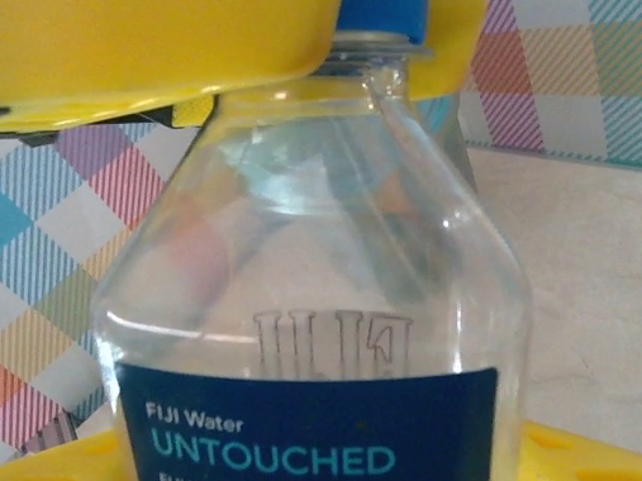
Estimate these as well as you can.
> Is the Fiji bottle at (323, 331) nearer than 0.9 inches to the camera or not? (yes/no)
No
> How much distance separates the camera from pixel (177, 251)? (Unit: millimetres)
60
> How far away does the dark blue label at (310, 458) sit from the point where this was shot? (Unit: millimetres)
52
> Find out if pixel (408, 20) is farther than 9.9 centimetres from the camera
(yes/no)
No
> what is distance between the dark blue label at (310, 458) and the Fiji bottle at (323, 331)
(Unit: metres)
0.014
